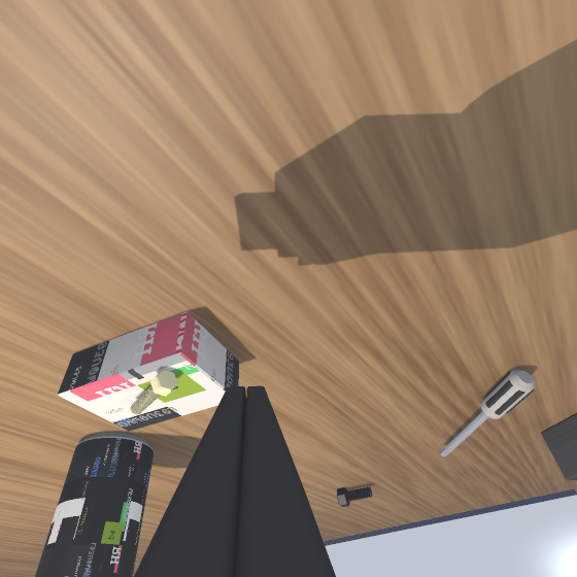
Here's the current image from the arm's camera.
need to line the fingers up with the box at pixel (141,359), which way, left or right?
Left.
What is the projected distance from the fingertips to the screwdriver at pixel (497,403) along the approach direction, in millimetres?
59 mm.
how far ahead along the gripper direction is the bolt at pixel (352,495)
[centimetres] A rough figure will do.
7 cm.
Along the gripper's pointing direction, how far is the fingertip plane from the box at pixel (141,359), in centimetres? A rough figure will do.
4 cm.
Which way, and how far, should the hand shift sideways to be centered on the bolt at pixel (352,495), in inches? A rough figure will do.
Right: 3 in.
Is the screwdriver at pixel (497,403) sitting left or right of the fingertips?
Right.
